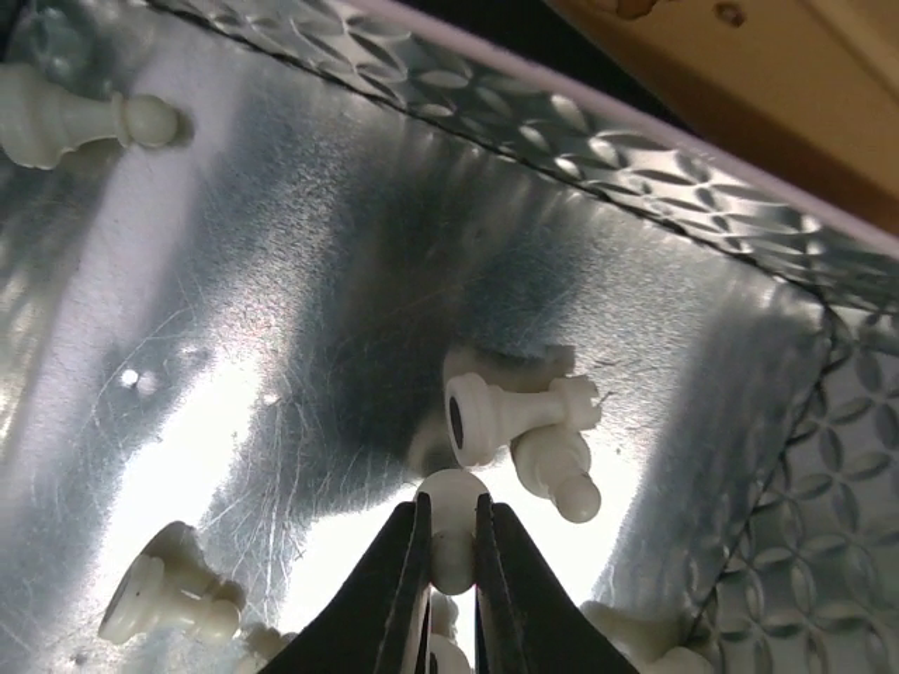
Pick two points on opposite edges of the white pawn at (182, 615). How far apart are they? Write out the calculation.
Actual size ≈ 2.5 cm
Opposite edges: (116, 594), (234, 632)
Size in the image = sqrt((234 - 116)^2 + (632 - 594)^2) = 124 px
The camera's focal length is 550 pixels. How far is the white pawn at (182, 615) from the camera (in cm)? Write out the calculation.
Depth = focal length * actual size / size in the image = 550 * 2.5 / 124 = 11.1 cm
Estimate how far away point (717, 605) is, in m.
0.125
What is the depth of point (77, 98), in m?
0.091
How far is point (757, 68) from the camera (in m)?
0.083
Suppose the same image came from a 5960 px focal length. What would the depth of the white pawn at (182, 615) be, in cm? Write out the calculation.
Depth = focal length * actual size / size in the image = 5960 * 2.5 / 124 = 120.2 cm
